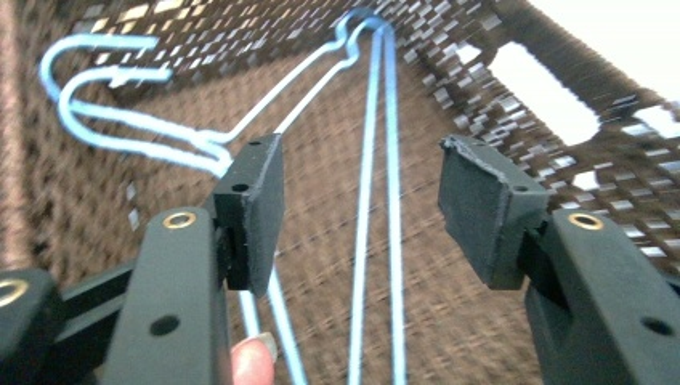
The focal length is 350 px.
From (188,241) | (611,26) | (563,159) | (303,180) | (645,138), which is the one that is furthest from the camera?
(611,26)

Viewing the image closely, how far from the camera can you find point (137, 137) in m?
0.261

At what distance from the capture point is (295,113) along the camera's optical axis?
284 millimetres

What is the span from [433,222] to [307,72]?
0.170 metres

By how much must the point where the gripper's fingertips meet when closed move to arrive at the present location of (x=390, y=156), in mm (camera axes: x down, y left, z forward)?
(-23, -34, 160)

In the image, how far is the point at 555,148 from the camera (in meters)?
0.211

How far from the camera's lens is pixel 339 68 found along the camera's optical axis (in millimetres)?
311

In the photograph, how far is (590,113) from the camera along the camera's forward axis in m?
0.186

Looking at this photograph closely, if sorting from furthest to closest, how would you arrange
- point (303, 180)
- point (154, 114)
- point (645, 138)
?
point (154, 114)
point (303, 180)
point (645, 138)

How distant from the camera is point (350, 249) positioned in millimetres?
230

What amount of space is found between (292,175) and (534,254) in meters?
0.194

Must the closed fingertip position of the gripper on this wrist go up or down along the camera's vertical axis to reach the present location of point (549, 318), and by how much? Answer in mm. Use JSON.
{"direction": "down", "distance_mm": 31}

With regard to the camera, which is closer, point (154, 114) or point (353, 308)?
point (353, 308)

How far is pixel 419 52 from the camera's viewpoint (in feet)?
0.972

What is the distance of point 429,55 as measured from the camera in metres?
0.286

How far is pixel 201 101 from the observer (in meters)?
0.283

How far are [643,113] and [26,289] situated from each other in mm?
232

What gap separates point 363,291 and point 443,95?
17.2 centimetres

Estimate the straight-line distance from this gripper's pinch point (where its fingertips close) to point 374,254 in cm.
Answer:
13.1

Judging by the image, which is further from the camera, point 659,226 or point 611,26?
point 611,26

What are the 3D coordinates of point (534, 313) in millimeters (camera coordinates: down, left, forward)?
(27, -44, 78)

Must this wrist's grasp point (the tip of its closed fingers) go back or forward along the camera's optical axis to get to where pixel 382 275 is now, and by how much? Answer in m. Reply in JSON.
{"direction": "forward", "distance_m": 0.115}

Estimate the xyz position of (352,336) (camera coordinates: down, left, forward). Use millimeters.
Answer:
(84, -7, 204)

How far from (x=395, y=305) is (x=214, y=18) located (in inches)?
9.98

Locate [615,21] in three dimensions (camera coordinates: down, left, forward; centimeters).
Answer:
(-18.2, -29.3, 36.8)

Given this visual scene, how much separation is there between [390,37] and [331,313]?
0.833 feet

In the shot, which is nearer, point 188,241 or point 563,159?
point 188,241
